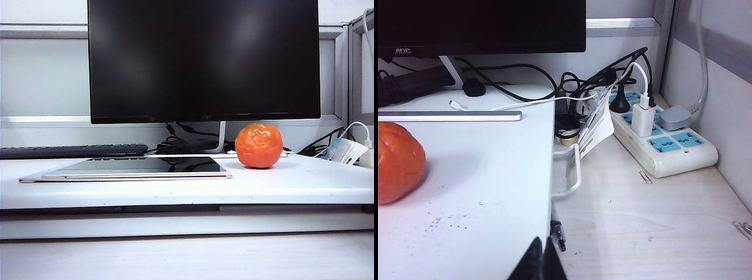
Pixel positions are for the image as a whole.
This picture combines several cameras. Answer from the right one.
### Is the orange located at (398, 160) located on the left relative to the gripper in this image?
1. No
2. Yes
2. Yes

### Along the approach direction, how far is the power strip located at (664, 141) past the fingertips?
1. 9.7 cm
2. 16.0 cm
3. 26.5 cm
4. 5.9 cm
3. 26.5 cm

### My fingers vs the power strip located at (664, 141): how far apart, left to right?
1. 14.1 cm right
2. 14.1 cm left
1. 14.1 cm right

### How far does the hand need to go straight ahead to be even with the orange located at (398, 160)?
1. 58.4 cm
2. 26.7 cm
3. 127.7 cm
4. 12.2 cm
4. 12.2 cm

